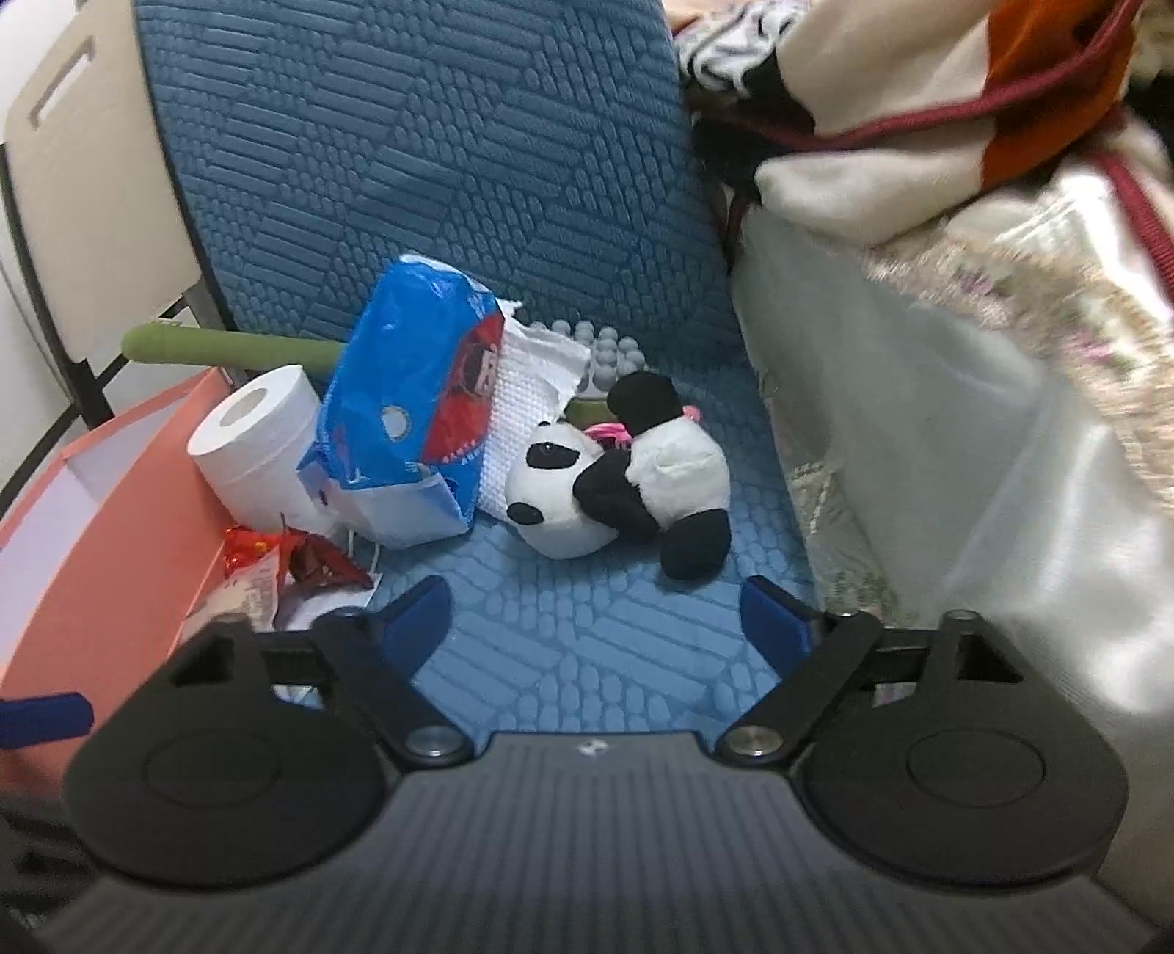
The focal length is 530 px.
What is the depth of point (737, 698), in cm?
18.8
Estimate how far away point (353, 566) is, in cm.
28.5
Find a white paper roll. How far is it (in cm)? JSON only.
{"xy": [246, 448], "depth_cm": 26.0}
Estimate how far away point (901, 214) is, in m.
0.15
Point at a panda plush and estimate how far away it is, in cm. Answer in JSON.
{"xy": [544, 511], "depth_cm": 23.7}
